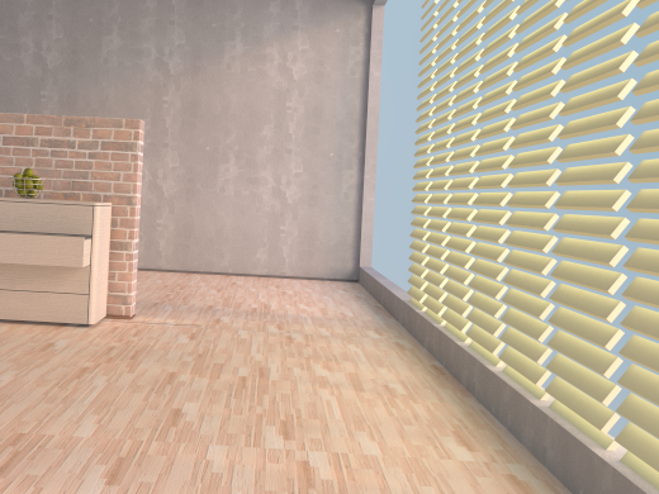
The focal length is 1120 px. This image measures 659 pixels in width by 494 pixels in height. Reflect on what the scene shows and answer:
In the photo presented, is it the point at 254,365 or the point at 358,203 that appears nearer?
the point at 254,365

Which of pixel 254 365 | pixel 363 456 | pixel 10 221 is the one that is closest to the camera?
pixel 363 456

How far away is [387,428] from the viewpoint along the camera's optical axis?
3469mm

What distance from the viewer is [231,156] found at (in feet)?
31.1

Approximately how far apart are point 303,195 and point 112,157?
12.5 ft

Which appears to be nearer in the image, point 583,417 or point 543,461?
point 583,417

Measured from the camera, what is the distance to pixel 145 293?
7.42m

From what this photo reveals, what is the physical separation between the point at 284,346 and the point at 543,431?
220 centimetres

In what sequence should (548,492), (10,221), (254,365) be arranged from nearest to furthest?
(548,492) → (254,365) → (10,221)

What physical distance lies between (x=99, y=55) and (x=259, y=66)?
137cm

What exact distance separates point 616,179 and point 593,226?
215mm

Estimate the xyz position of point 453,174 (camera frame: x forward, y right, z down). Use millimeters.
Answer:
(5008, 538, -322)

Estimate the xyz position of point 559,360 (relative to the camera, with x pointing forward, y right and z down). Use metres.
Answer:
(3.17, 0.62, 0.31)

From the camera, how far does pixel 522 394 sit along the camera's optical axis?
3417mm

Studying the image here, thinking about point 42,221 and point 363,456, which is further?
point 42,221

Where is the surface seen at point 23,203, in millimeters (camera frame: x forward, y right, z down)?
(5359, -1489, -210)

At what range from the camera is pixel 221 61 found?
9.45 metres

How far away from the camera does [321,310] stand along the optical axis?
6.95 meters

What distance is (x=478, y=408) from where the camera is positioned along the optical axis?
3.92 meters

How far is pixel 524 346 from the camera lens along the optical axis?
355 centimetres

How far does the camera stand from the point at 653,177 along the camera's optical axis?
240 cm

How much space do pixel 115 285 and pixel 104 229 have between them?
0.41m

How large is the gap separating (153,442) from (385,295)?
4358mm
